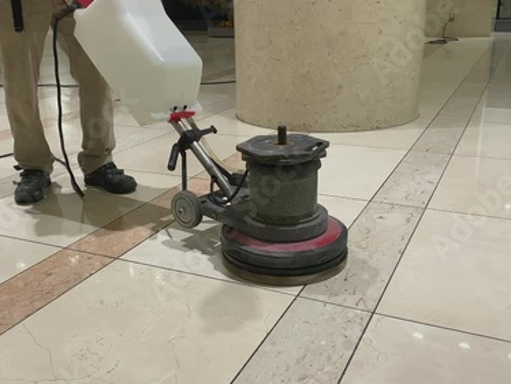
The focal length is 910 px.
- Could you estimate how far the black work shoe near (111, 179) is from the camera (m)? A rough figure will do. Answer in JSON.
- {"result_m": 4.0}
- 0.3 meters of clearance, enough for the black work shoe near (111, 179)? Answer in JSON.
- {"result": true}
